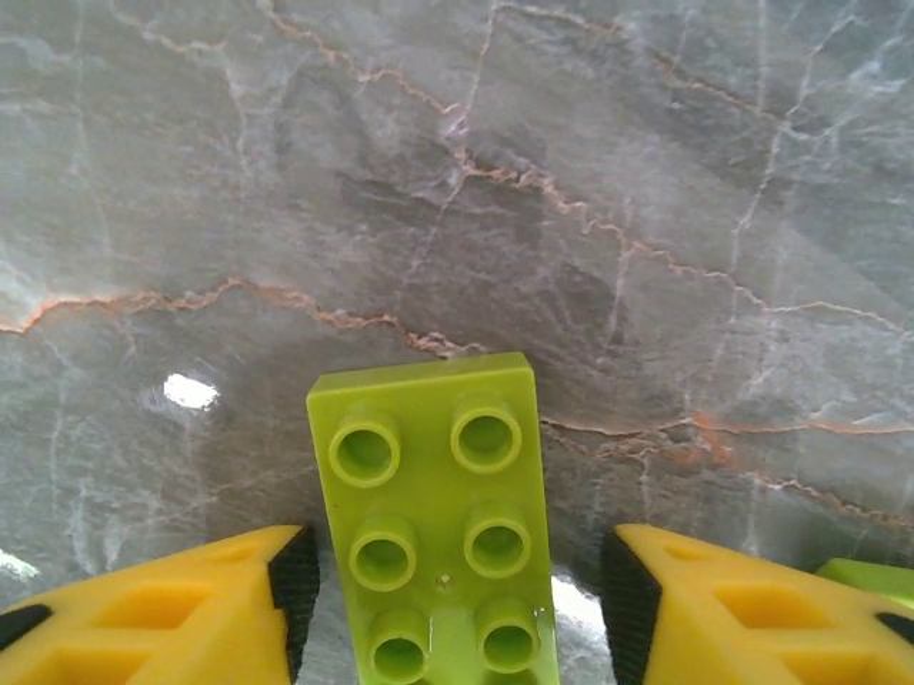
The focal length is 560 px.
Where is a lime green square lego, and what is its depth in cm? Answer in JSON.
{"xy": [430, 463], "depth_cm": 7.8}
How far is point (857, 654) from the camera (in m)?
0.057
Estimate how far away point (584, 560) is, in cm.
9.4
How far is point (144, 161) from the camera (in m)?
0.078
